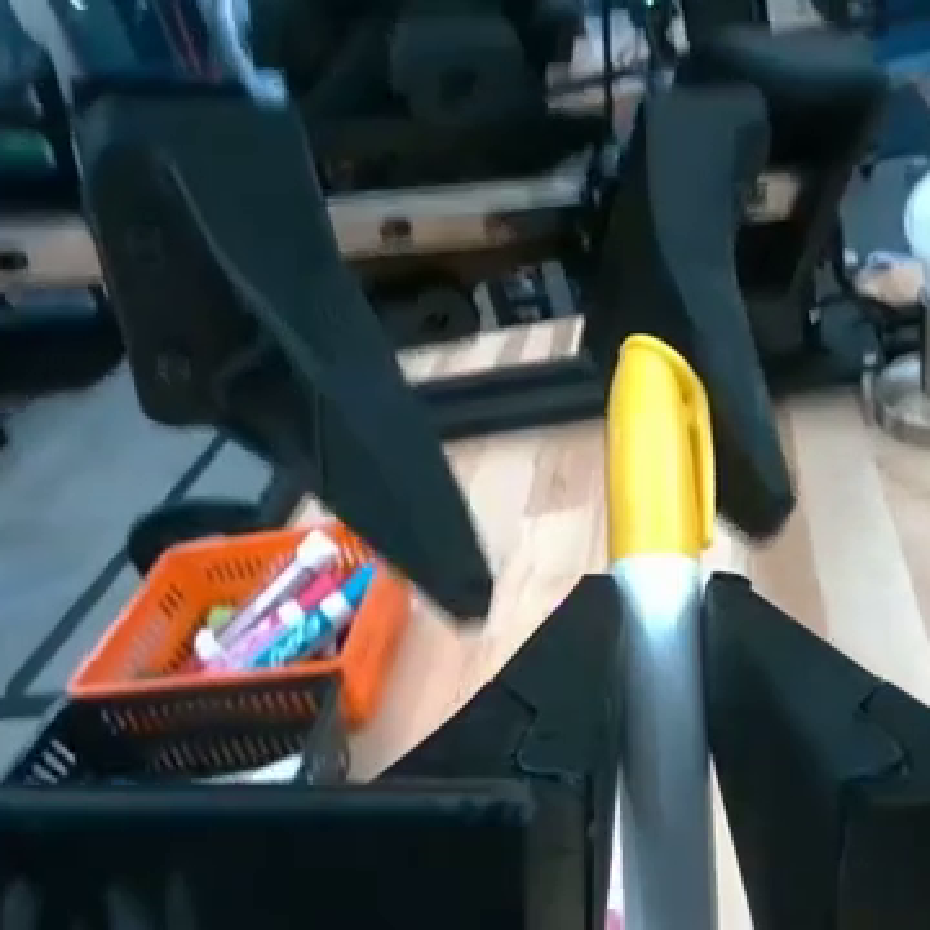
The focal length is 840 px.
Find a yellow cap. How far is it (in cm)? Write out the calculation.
Position in the image: (662, 461)
Edges: (608, 448), (711, 448)
Apparent size = 711 - 608 = 103 px
Physical size ≈ 1.4 cm
Distance = focal length · physical size / apparent size = 840 · 1.4 / 103 = 11.4 cm
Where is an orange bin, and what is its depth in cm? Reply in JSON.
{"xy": [184, 688], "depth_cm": 39.2}
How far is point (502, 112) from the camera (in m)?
0.15
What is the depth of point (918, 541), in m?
0.44
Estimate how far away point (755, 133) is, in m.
0.15
